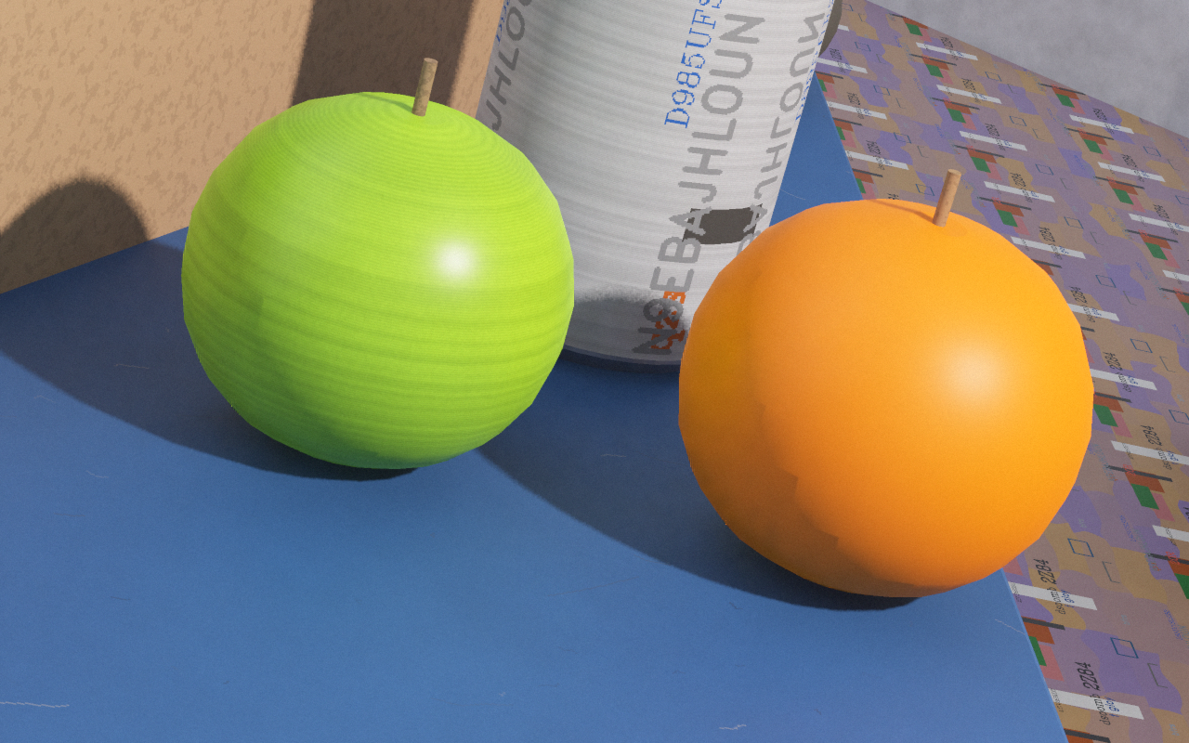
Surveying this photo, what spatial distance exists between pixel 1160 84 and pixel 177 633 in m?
3.97

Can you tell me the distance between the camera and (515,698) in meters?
0.49

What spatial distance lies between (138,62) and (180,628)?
155mm

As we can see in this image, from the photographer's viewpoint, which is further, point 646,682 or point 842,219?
point 842,219

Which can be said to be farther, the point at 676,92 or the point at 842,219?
the point at 676,92

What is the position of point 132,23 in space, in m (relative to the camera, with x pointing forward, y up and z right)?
(0.590, 0.068, -0.090)

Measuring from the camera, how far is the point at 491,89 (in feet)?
2.04

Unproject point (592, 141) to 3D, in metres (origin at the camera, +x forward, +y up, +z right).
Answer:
(0.604, 0.046, 0.000)

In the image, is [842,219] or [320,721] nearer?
[320,721]

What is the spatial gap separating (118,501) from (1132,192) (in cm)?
358.1

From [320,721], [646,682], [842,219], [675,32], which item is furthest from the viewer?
[675,32]

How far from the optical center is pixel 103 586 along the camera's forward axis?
0.49 metres

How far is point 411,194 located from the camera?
20.48 inches

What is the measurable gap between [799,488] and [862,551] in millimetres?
16

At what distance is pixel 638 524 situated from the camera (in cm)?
56.3

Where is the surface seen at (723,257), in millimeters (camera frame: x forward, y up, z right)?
(622, 23, 27)

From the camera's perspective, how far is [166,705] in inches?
18.19

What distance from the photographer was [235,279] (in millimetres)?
524

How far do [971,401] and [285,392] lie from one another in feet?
0.39

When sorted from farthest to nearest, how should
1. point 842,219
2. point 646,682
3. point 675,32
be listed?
1. point 675,32
2. point 842,219
3. point 646,682

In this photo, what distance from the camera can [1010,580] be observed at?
9.110 feet

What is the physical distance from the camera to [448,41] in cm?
71.9

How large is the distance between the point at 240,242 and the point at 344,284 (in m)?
0.02
